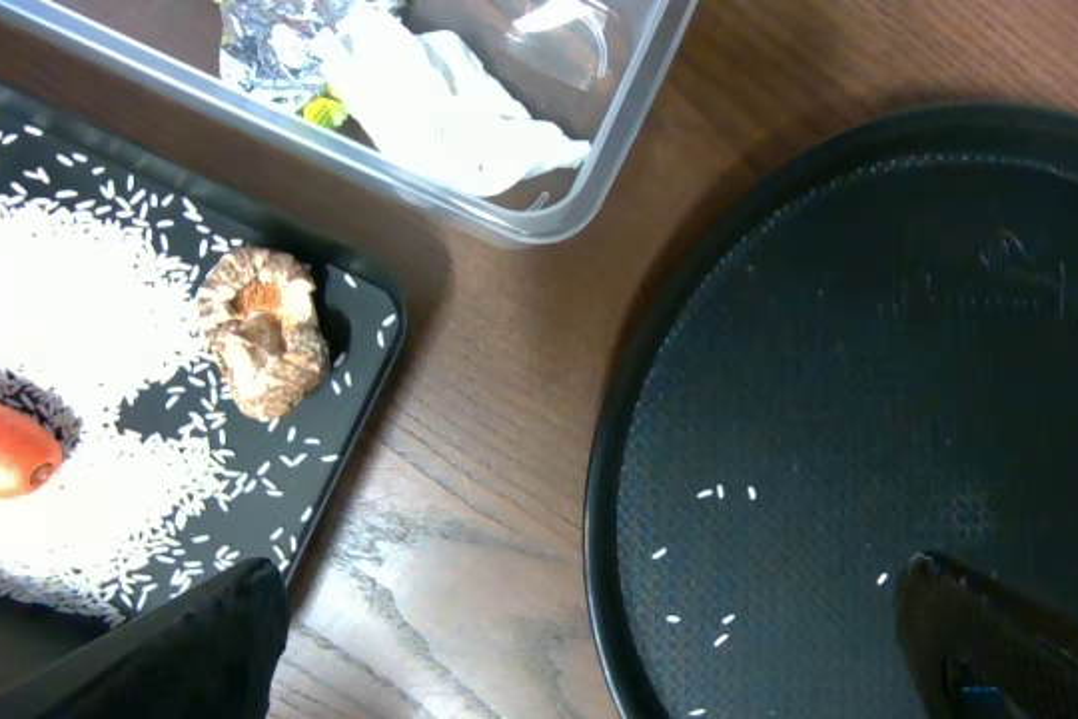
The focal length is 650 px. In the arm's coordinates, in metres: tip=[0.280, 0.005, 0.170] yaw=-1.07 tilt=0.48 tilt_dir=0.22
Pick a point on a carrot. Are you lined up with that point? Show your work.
Carrot: pixel (4, 452)
Going straight down, the gripper lands at: (529, 442)
Error right in the picture ≈ -0.186 m
Error up in the picture ≈ -0.001 m
Picture right, in the arm's axes = (cos(yaw), sin(yaw)) = (cos(-1.07), sin(-1.07)) = (0.480, -0.877)
Picture up, in the arm's axes = (-sin(yaw), cos(yaw)) = (0.877, 0.480)
Move = error right × picture right + error up × picture up = -0.186 × (0.480, -0.877) + (-0.001) × (0.877, 0.480) = (-0.090, 0.163) m
Target = tip + move = (0.280, 0.005) + (-0.090, 0.163) = (0.190, 0.168) m
Distance to move = √((-0.090)² + 0.163²) = 0.186 m
Lined up (within 0.02 m)? 0.186 ≥ 0.02, so no
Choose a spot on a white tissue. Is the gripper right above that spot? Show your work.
White tissue: pixel (454, 130)
Going straight down, the gripper lands at: (529, 442)
Error right in the picture ≈ -0.031 m
Error up in the picture ≈ 0.121 m
Picture right, in the arm's axes = (cos(yaw), sin(yaw)) = (cos(-1.07), sin(-1.07)) = (0.480, -0.877)
Picture up, in the arm's axes = (-sin(yaw), cos(yaw)) = (0.877, 0.480)
Move = error right × picture right + error up × picture up = -0.031 × (0.480, -0.877) + 0.121 × (0.877, 0.480) = (0.091, 0.085) m
Target = tip + move = (0.280, 0.005) + (0.091, 0.085) = (0.371, 0.090) m
Distance to move = √(0.091² + 0.085²) = 0.125 m
Lined up (within 0.02 m)? 0.125 ≥ 0.02, so no
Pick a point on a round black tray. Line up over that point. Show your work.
Round black tray: pixel (923, 370)
Going straight down, the gripper lands at: (529, 442)
Error right in the picture ≈ 0.176 m
Error up in the picture ≈ 0.032 m
Picture right, in the arm's axes = (cos(yaw), sin(yaw)) = (cos(-1.07), sin(-1.07)) = (0.480, -0.877)
Picture up, in the arm's axes = (-sin(yaw), cos(yaw)) = (0.877, 0.480)
Move = error right × picture right + error up × picture up = 0.176 × (0.480, -0.877) + 0.032 × (0.877, 0.480) = (0.113, -0.139) m
Target = tip + move = (0.280, 0.005) + (0.113, -0.139) = (0.393, -0.134) m
Distance to move = √(0.113² + (-0.139)²) = 0.179 m
Already lined up (within 0.02 m)? 0.179 ≥ 0.02, so no
